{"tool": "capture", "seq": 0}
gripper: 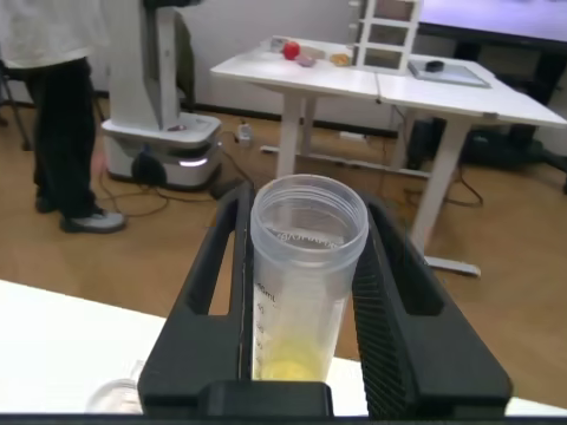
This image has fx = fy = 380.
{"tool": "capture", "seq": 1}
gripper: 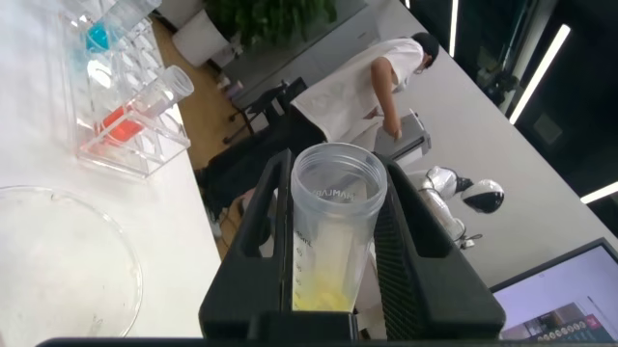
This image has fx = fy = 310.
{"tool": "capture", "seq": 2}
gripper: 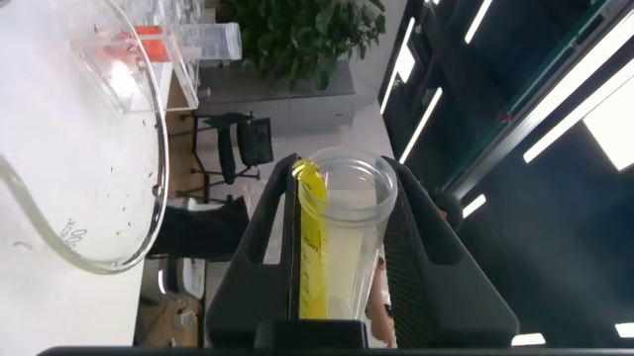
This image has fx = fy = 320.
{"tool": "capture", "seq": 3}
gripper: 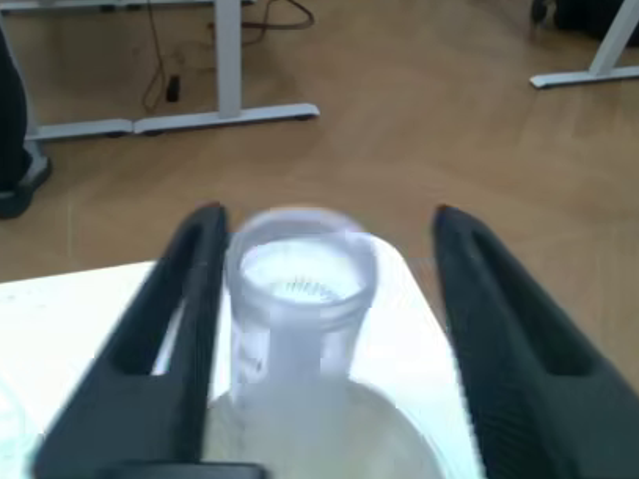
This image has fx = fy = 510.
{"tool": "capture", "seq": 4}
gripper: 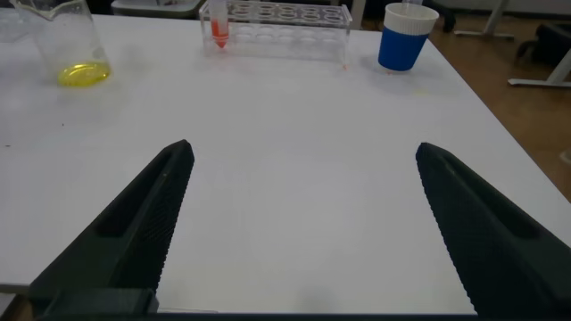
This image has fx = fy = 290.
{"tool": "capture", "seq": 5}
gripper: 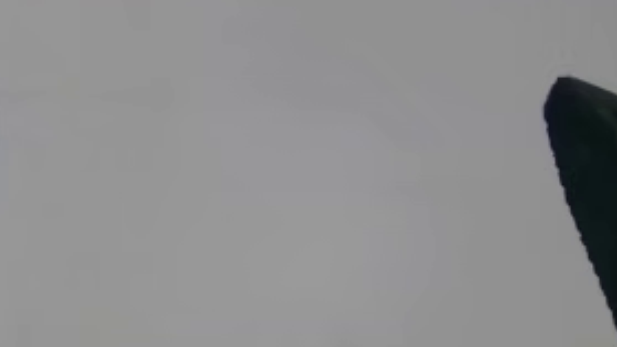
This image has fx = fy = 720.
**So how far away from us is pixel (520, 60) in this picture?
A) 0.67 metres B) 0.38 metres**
B) 0.38 metres

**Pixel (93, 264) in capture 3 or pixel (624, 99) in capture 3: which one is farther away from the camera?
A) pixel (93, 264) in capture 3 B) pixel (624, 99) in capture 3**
B) pixel (624, 99) in capture 3

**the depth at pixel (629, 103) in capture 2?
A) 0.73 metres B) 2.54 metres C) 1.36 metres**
B) 2.54 metres

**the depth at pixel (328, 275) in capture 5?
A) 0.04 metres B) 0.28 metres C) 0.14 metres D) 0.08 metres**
B) 0.28 metres

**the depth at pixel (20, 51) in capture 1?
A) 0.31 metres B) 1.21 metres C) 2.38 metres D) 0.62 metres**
A) 0.31 metres

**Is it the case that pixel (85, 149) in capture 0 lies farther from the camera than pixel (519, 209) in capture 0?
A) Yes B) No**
B) No

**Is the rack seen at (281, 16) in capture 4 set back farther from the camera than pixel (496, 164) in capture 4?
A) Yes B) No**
A) Yes

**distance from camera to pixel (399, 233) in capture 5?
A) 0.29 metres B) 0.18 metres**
A) 0.29 metres

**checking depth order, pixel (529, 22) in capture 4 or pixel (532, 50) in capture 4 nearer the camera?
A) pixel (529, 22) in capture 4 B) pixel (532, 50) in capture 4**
B) pixel (532, 50) in capture 4

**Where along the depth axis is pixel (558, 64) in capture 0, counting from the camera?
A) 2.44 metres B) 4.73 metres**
A) 2.44 metres

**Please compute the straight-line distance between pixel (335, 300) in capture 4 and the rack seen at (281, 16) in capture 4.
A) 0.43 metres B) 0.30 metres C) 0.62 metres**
A) 0.43 metres

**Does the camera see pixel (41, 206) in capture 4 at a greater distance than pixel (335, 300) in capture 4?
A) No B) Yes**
B) Yes

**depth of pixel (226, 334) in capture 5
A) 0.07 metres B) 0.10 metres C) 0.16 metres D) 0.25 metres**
D) 0.25 metres

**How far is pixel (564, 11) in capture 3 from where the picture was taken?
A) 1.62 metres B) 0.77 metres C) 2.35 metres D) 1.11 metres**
C) 2.35 metres

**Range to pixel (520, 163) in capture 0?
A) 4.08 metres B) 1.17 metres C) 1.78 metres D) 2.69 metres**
D) 2.69 metres

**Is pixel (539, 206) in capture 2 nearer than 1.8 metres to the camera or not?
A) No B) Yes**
A) No

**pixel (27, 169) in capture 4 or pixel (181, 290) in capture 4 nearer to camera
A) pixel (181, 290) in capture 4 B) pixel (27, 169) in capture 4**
A) pixel (181, 290) in capture 4

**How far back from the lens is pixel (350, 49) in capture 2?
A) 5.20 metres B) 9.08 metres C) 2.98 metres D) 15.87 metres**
C) 2.98 metres

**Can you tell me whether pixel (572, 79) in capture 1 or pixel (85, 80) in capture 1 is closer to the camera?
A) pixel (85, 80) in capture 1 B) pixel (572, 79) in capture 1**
A) pixel (85, 80) in capture 1

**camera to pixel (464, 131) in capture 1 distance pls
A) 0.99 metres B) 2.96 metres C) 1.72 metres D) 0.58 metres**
B) 2.96 metres

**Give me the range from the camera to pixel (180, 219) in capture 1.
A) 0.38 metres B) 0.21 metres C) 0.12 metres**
A) 0.38 metres

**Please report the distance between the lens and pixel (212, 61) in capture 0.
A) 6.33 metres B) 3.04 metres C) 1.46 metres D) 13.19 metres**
B) 3.04 metres

